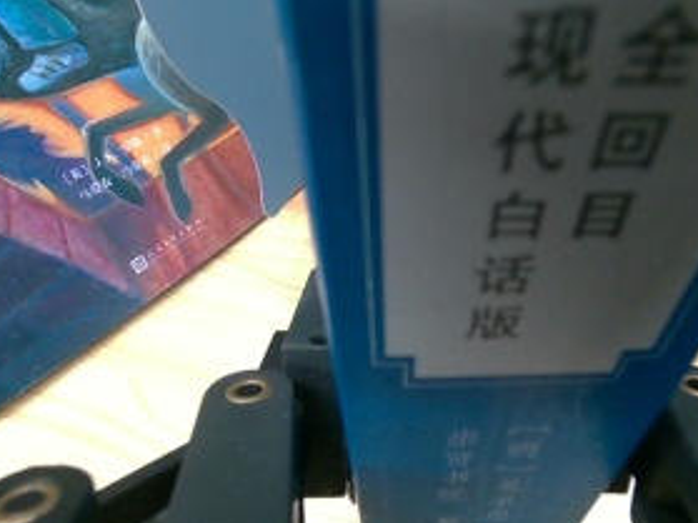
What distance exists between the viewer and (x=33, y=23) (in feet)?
0.555

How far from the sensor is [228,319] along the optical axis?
20.2cm

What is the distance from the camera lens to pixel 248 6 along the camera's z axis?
0.153 m

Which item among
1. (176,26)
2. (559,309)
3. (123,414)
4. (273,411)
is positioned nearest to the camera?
(559,309)

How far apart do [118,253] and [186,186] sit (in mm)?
35

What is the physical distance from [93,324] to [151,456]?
0.054 m

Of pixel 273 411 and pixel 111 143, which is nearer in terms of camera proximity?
pixel 273 411

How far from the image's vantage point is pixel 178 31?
13.6cm

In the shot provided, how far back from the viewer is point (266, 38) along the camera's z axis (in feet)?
0.535

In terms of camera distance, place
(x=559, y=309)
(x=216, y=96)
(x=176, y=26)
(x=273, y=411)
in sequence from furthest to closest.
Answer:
(x=216, y=96), (x=176, y=26), (x=273, y=411), (x=559, y=309)

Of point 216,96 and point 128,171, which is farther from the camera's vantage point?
point 128,171

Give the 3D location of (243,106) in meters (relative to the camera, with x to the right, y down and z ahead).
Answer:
(-0.031, -0.047, 0.167)

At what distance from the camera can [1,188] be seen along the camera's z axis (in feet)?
0.559

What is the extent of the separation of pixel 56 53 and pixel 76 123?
21 millimetres

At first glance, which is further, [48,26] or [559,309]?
[48,26]

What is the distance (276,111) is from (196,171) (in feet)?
0.159

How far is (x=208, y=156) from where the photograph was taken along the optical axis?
0.215 metres

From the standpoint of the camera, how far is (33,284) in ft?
0.592

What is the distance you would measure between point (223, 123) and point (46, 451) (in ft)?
0.419

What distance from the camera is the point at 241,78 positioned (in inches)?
6.34

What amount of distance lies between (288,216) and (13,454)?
126 mm

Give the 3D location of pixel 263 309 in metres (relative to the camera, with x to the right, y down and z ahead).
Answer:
(-0.031, 0.017, 0.204)

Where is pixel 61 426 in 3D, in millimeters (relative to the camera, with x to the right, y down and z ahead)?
(-90, 52, 178)
